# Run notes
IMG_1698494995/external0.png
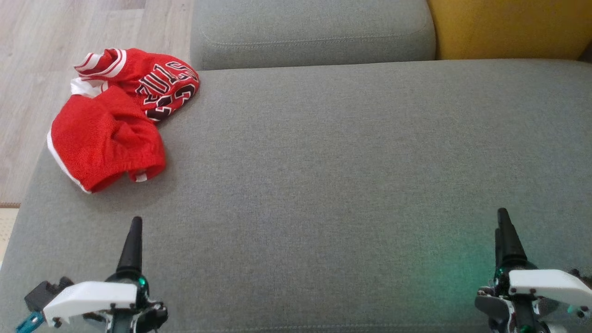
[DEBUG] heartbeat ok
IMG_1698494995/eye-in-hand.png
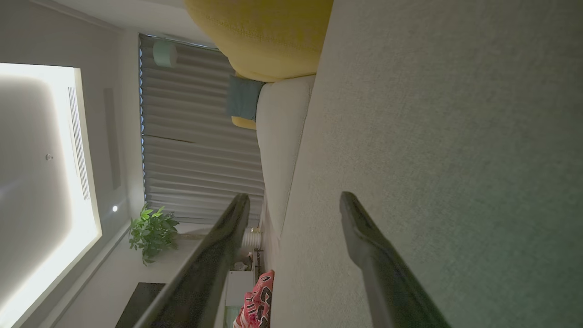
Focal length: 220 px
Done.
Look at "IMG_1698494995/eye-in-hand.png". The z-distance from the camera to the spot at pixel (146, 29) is 2.7 metres.
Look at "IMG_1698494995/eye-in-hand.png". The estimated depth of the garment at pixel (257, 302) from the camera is 0.6 metres.
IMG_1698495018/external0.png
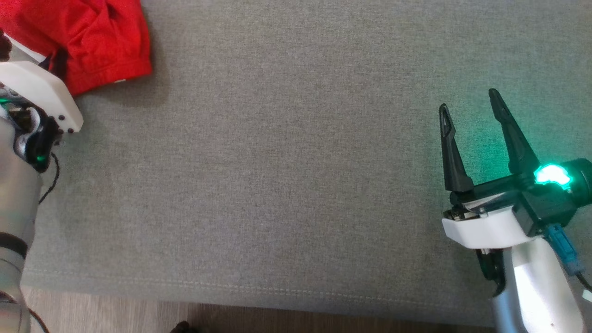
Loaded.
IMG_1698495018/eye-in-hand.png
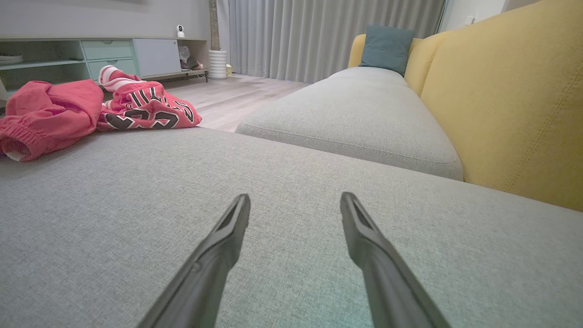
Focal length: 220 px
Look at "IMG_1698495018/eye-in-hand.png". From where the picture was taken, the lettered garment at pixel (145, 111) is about 0.4 metres away.
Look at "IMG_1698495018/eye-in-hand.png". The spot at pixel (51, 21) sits 1.6 metres from the camera.
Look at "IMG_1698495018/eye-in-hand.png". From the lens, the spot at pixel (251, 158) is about 0.3 metres away.
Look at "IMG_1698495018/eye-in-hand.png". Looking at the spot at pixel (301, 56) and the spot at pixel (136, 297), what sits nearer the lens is the spot at pixel (136, 297).
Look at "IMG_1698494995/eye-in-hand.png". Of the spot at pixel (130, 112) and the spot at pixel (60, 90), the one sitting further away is the spot at pixel (130, 112).
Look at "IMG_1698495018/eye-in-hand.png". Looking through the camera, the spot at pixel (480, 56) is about 0.6 metres away.
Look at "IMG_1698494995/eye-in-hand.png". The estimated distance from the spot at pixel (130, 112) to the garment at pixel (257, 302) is 3.9 metres.
